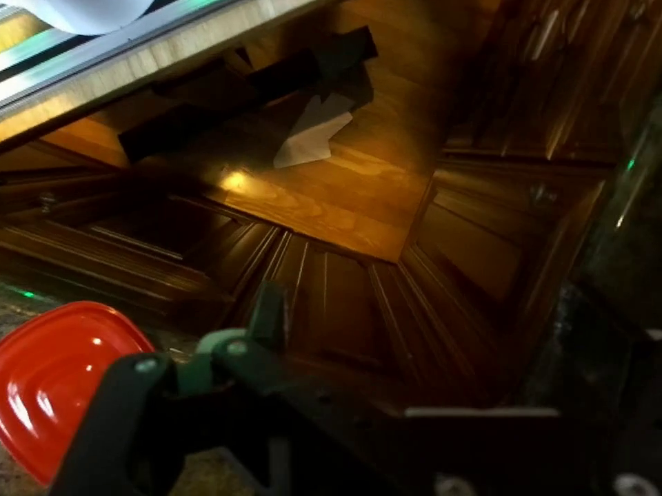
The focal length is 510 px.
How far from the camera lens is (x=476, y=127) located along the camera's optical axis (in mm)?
896

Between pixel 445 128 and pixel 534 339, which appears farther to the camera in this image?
pixel 445 128

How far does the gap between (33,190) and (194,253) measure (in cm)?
28.0

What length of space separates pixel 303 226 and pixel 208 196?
23.8 centimetres

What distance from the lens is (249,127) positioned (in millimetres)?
1182

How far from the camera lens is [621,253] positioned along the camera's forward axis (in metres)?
0.392

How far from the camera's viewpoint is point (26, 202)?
27.96 inches

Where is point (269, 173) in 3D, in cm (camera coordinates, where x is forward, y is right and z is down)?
(120.2, -14.7, -17.8)

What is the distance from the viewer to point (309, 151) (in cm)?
118.7

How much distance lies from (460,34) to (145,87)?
83.6 centimetres

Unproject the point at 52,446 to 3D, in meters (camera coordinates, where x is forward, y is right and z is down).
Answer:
(0.425, -0.236, 0.168)

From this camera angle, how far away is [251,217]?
1.152 m

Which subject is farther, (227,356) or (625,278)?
(625,278)

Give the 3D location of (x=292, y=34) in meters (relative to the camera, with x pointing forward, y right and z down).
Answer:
(1.122, -0.085, -0.473)

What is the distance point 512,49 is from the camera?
2.685 feet

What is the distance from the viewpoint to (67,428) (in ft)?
1.393

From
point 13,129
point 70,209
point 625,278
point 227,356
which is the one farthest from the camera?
point 70,209

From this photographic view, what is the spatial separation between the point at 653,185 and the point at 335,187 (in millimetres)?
865

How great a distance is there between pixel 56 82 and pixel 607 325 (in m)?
0.484

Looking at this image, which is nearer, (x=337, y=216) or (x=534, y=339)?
(x=534, y=339)

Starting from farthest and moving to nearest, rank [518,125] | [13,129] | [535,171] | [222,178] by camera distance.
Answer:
[222,178], [518,125], [535,171], [13,129]

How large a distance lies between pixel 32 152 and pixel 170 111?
306 mm

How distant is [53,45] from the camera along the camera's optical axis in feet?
1.429
